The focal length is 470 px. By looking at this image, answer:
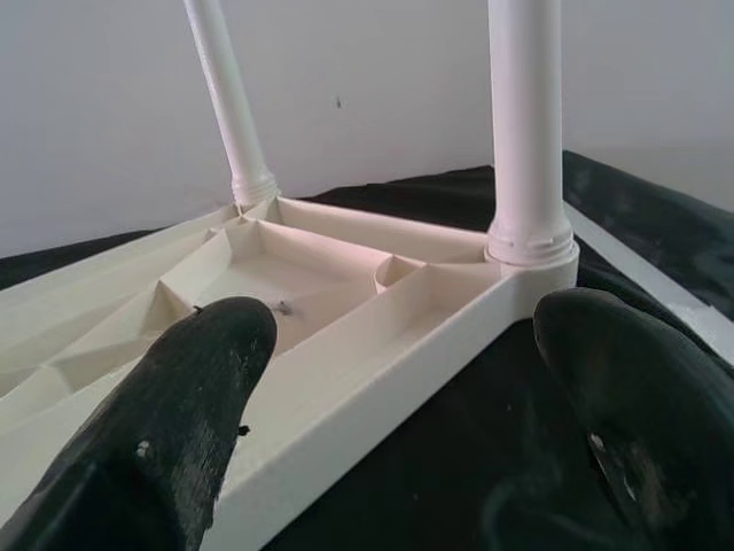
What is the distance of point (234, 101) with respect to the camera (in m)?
0.422

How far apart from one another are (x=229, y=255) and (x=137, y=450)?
1.236ft

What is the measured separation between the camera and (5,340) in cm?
30.4

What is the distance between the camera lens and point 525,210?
0.251 m

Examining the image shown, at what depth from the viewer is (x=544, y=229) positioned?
0.253 metres

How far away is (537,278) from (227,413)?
21.7 centimetres

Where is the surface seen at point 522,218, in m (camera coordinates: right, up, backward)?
(0.084, 0.027, -0.253)

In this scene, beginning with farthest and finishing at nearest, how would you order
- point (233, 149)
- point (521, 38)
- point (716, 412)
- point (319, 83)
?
1. point (319, 83)
2. point (233, 149)
3. point (521, 38)
4. point (716, 412)

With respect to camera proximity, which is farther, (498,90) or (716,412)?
(498,90)

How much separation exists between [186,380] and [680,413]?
71 mm

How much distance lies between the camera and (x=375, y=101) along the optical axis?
24.67 inches

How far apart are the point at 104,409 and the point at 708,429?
0.081 m

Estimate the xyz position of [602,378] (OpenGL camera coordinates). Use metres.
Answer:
(0.040, -0.019, -0.079)

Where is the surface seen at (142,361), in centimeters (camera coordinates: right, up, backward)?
(-3.4, -1.4, -7.0)

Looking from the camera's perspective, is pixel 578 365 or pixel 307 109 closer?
pixel 578 365

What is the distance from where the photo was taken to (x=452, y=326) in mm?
233

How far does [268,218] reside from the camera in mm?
452

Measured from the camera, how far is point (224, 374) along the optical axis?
76 millimetres

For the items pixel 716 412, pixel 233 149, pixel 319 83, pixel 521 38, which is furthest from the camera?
pixel 319 83

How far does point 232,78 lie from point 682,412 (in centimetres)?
43.3

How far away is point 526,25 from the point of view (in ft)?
0.697

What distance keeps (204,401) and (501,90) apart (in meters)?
0.216

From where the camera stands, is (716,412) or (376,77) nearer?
(716,412)
